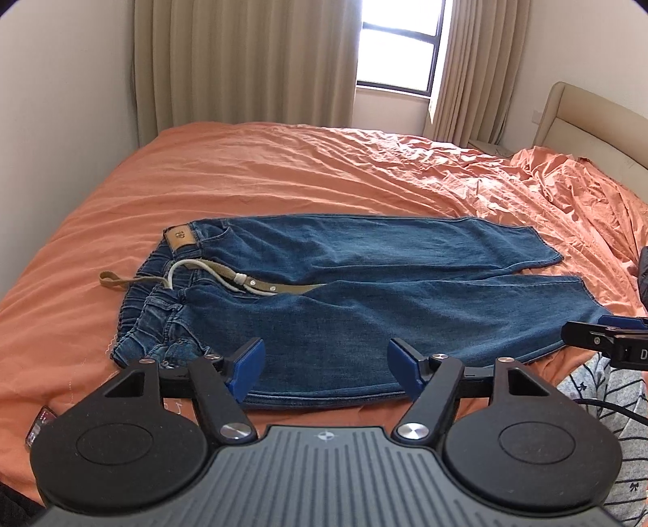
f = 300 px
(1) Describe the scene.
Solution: A pair of blue jeans with a drawstring lies flat on a bed covered in wrinkled orange fabric. Black and grey gripper hardware with blue parts fills the foreground. Behind the bed are beige curtains and a bright window.
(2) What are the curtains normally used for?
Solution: Covering the window to block light
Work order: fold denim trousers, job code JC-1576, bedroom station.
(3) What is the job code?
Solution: JC-1576
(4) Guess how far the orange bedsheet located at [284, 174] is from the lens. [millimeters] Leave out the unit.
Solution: 745
